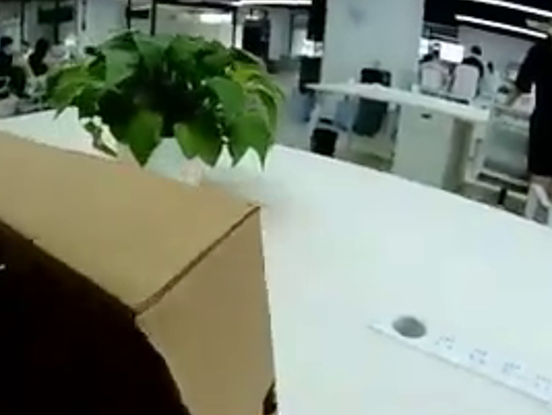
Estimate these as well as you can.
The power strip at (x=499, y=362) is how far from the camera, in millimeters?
Around 413 mm
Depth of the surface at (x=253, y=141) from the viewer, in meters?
Around 0.657 m
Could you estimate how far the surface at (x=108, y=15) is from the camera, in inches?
Around 221.7 in
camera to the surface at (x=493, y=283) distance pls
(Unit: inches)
Around 22.8 in
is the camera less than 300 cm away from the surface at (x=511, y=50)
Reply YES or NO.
NO
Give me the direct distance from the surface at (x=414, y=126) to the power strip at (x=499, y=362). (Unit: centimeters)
Around 283.4 cm
